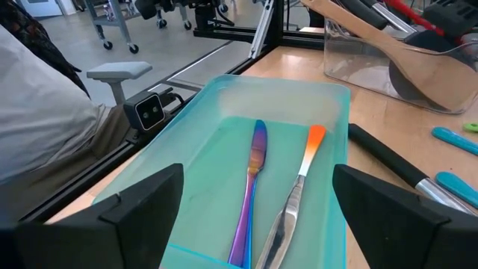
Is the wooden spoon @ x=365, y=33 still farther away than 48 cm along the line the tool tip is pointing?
No
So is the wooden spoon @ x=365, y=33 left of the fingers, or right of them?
Right
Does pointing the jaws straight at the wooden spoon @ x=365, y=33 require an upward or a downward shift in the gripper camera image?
Up
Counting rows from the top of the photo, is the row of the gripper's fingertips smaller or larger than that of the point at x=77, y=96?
Larger
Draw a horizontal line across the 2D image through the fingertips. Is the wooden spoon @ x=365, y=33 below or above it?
Above
